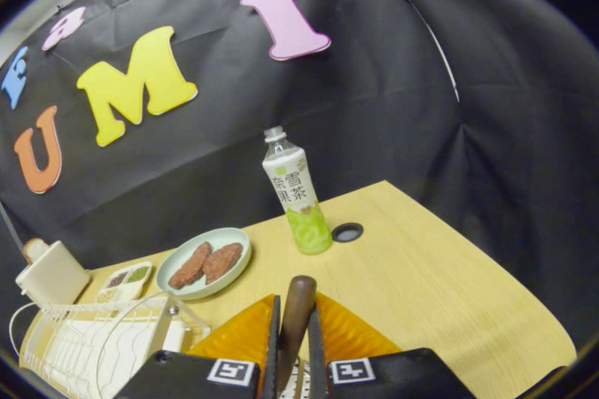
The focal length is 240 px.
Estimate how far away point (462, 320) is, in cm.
16.6
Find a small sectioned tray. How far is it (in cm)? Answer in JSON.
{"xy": [126, 281], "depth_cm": 42.4}
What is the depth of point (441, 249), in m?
0.28
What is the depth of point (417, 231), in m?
0.33
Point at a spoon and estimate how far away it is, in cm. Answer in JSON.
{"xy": [300, 293], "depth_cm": 12.2}
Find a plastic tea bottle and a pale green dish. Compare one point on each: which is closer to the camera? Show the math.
Plastic tea bottle: pixel (297, 196), depth ≈ 32.4 cm
Pale green dish: pixel (238, 239), depth ≈ 46.1 cm
Comparison: 32.4 < 46.1
Answer: plastic tea bottle
